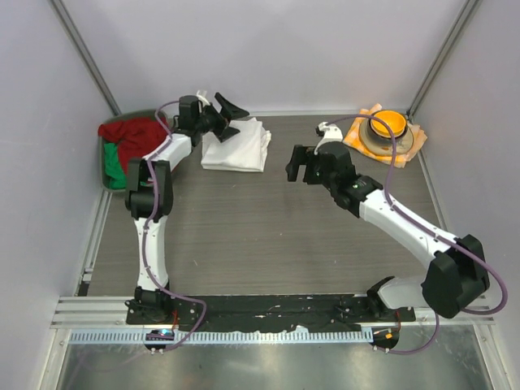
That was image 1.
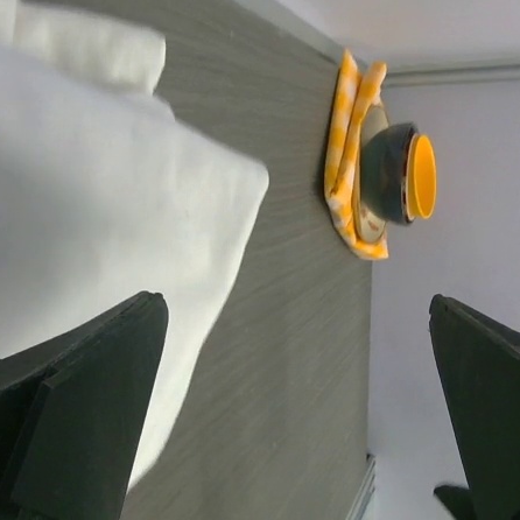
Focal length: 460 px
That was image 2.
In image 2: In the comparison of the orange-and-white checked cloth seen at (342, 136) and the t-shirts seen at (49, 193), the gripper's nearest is the t-shirts.
